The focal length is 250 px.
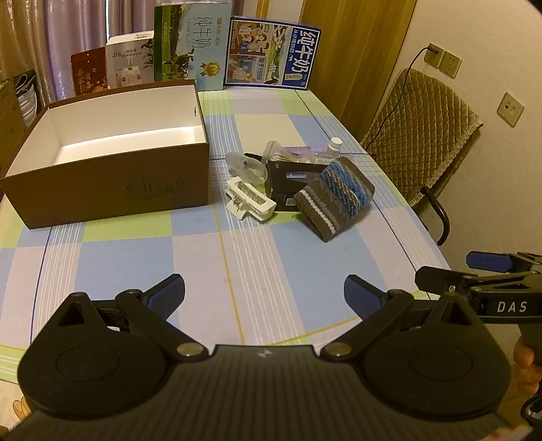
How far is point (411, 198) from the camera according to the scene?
0.861 meters

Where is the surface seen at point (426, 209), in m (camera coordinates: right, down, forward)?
(0.675, -0.023, 0.895)

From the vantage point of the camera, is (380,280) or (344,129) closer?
(380,280)

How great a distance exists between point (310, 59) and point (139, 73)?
51.6 centimetres

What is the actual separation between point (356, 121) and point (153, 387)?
1236 millimetres

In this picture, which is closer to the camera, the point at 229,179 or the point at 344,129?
the point at 229,179

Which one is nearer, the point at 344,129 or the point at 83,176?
the point at 83,176

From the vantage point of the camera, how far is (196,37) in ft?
1.721

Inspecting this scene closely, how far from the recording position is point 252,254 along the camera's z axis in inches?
13.54

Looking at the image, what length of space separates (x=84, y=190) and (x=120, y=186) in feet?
0.186

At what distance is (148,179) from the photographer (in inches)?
12.39

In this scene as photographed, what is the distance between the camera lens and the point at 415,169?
32.61 inches

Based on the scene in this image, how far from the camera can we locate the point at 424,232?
1.388 ft

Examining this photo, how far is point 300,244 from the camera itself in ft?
1.203

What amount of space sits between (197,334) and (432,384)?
0.875 feet

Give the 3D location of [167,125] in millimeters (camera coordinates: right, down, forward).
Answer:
(-214, -197, 502)

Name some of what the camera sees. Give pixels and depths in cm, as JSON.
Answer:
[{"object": "worktop", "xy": [136, 265], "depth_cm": 30.1}, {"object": "brown cardboard box", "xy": [112, 162], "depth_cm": 27.4}]

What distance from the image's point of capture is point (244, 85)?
0.720 meters
